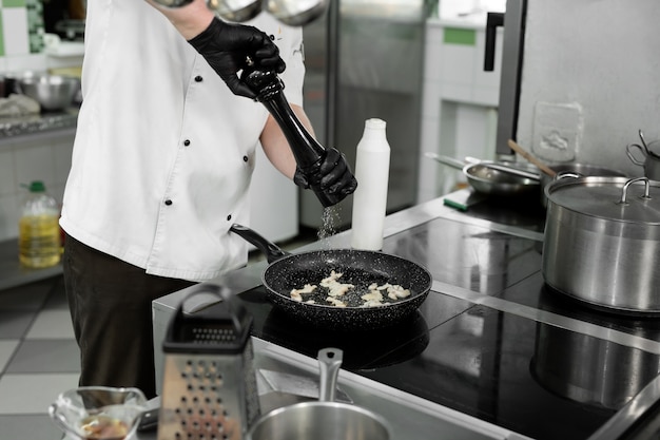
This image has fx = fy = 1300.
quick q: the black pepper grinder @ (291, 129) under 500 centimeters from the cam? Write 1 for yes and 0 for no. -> 1
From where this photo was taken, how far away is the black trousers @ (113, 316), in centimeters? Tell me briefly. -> The distance between the lens and the black trousers @ (113, 316) is 251.2 centimeters.
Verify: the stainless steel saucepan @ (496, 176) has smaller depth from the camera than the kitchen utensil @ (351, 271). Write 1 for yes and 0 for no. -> 0
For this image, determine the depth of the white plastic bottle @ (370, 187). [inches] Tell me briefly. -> From the lens, the white plastic bottle @ (370, 187) is about 98.3 inches away.
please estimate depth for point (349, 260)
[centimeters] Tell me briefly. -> The distance between the lens and point (349, 260) is 239.9 centimeters.
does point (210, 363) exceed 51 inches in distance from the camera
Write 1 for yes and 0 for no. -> 1
